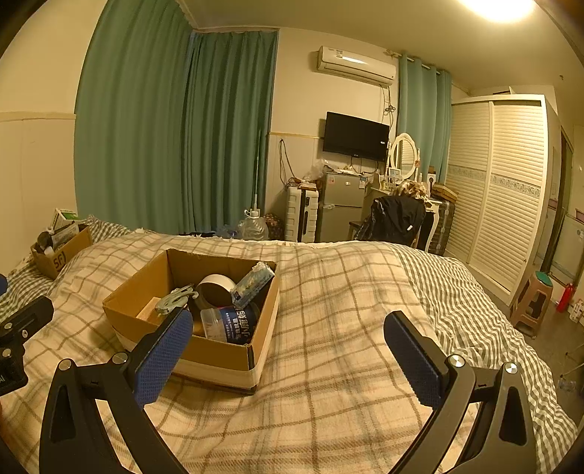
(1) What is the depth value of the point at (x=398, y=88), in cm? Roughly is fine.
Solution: 209 cm.
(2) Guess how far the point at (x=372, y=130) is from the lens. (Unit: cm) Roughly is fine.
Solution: 219 cm.
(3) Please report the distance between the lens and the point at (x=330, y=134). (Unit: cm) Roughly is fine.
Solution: 218 cm.
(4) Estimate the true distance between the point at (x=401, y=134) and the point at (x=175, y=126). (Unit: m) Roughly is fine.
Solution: 2.39 m.
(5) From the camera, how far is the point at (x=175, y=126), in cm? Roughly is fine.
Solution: 186 cm.
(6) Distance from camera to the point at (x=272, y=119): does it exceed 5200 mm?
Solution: No.
